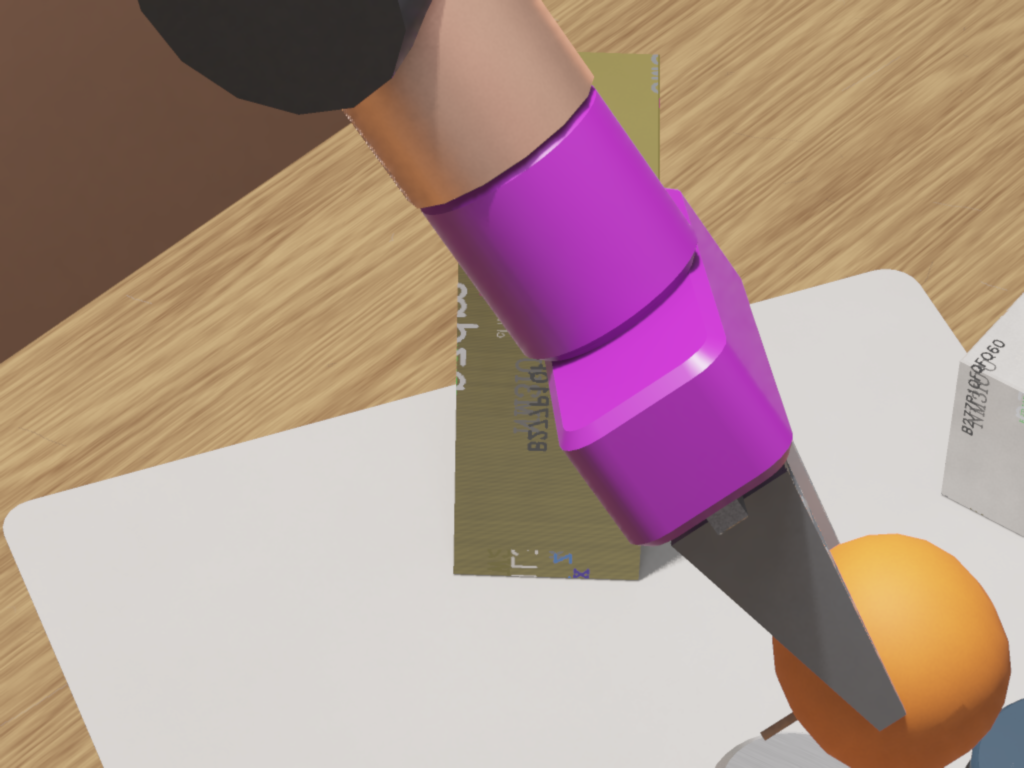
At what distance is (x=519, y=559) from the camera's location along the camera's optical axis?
1.412 metres

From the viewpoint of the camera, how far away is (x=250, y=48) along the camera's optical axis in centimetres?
90.3

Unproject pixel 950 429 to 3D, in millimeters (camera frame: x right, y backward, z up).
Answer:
(157, -1427, -16)

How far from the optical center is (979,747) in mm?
1185

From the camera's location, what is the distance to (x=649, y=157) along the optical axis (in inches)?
52.46

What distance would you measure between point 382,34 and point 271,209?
672mm

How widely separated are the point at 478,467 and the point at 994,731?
25.6 centimetres

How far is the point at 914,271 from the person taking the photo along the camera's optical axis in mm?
1536

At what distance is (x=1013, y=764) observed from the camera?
1181 mm

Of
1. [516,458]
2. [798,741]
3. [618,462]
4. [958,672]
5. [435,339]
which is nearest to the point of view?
[618,462]

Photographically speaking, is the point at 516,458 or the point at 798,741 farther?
the point at 516,458

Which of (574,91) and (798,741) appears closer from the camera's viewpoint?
(574,91)

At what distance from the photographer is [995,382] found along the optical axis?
55.04 inches

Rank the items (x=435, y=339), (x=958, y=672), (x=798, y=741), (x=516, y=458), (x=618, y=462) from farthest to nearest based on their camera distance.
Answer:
(x=435, y=339)
(x=516, y=458)
(x=798, y=741)
(x=958, y=672)
(x=618, y=462)

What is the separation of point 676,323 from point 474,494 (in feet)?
1.580

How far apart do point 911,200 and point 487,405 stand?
27.7 centimetres

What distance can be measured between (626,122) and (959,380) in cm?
16.1

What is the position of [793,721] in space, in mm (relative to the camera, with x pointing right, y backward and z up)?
(70, -988, -84)

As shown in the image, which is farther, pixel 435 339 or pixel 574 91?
pixel 435 339

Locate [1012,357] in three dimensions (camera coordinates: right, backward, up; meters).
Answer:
(0.176, -1.404, 0.009)

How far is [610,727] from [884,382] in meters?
0.200

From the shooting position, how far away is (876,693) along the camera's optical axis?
0.948 m

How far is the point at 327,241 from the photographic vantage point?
1541mm
